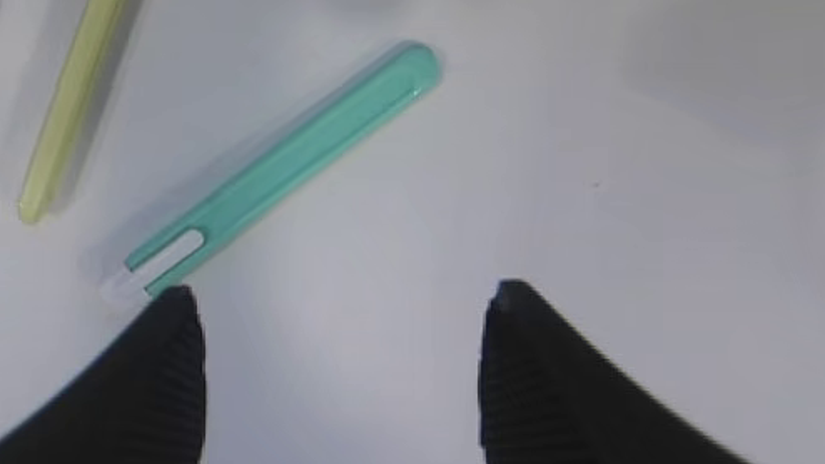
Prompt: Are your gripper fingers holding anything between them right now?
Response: No, nothing.

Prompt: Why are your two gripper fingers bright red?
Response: They aren't red; they're black.

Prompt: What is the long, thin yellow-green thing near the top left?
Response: A stick-like object, perhaps a pen.

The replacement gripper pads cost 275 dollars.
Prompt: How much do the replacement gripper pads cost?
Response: 275 dollars.

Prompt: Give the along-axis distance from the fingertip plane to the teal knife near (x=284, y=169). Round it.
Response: 5 inches

